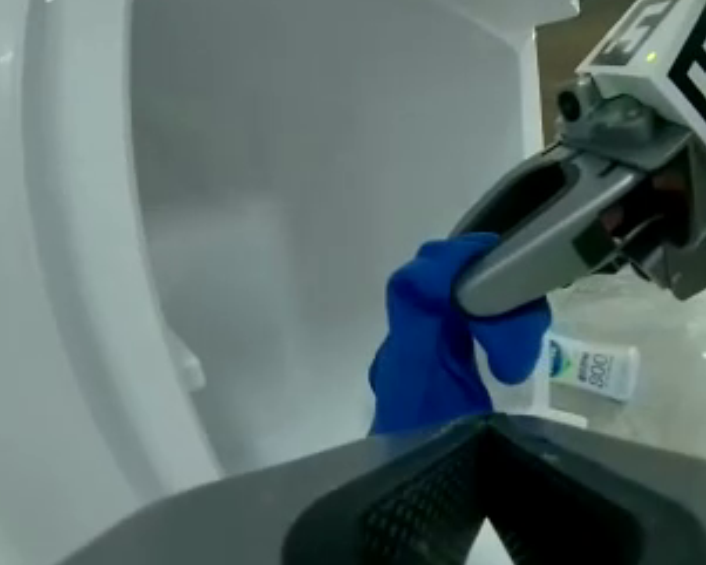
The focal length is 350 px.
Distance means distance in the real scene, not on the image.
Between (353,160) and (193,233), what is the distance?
0.477ft

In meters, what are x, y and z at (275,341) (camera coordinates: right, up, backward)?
(-0.065, -0.048, -0.306)

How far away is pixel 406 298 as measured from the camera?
6.68 inches

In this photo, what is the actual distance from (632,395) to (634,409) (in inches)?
0.77

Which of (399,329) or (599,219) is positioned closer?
(599,219)

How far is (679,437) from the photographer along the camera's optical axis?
25.0 centimetres

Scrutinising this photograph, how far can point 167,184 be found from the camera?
0.780ft

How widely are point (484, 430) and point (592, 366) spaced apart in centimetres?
34.5

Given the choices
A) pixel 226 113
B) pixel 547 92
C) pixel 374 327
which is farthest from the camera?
pixel 547 92

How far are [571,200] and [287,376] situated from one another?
0.265 meters

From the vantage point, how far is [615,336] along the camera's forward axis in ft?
1.518

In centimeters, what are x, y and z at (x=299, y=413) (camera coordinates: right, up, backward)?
(-5.1, -11.7, -32.4)

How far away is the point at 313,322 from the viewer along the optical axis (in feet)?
1.067

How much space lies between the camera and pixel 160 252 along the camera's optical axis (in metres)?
0.244

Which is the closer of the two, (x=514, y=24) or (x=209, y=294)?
(x=514, y=24)

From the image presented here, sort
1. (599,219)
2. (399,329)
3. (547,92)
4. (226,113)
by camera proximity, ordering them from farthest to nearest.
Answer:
(547,92)
(226,113)
(399,329)
(599,219)

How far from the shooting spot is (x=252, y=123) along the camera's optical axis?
0.262m

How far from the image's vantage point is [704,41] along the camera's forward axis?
0.074m

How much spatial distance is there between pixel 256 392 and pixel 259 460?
0.200 ft

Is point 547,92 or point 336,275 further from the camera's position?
point 547,92

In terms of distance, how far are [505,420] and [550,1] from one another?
248 mm

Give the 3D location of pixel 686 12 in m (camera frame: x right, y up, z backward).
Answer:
(0.123, 0.109, -0.074)

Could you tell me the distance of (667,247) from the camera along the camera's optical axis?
0.133 meters
